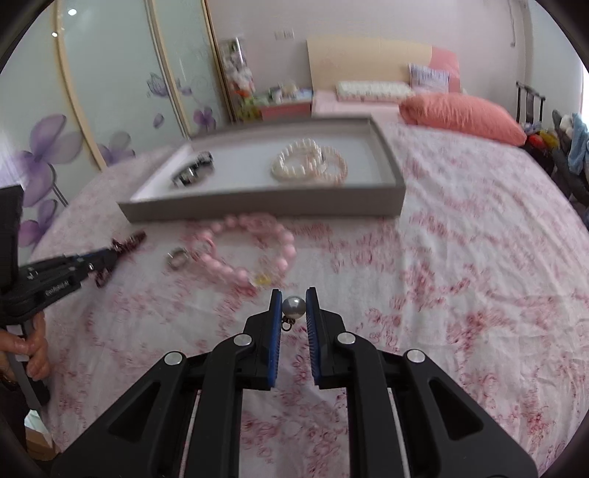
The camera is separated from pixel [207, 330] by 13.8 cm.
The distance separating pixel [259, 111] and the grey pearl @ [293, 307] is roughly 206.5 cm.
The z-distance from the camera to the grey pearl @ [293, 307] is 11.7 cm.
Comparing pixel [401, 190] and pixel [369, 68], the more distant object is pixel [369, 68].
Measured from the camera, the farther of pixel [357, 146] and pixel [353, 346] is pixel [357, 146].
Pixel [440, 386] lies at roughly 4.9 cm from the camera.
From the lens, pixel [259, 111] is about 178.9 cm away.
